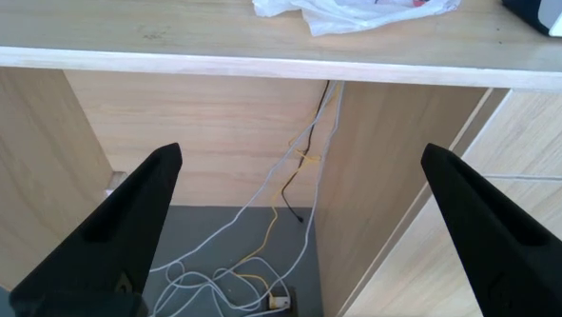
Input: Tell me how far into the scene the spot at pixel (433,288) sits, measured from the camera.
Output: 65.3 centimetres.
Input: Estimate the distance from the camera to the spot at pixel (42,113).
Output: 73.5 centimetres.
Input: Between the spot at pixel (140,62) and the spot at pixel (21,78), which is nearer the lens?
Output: The spot at pixel (140,62).
